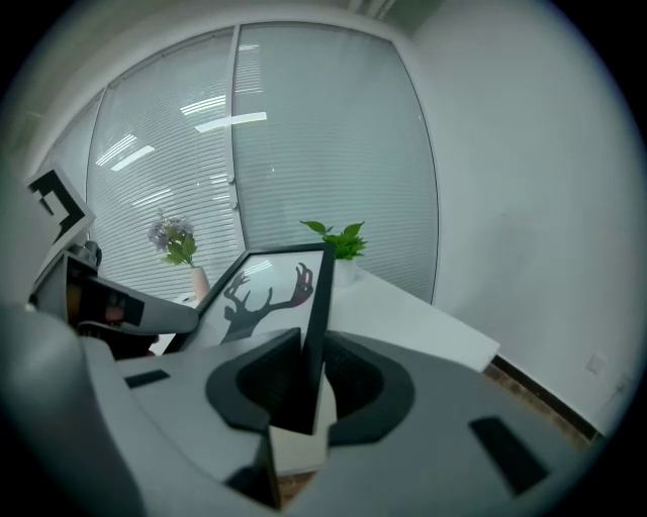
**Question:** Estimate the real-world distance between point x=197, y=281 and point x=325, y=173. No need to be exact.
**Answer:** about 63 centimetres

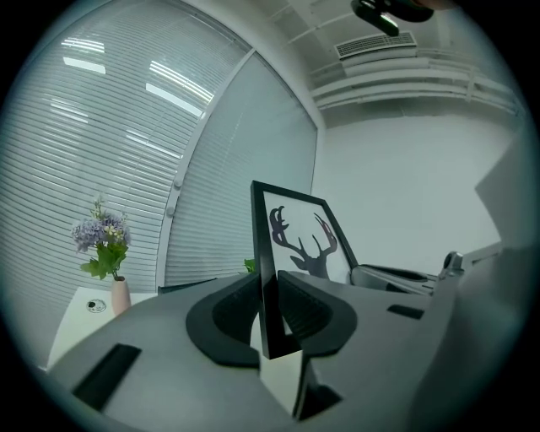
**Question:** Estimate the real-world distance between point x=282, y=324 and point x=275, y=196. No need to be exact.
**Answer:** about 16 centimetres

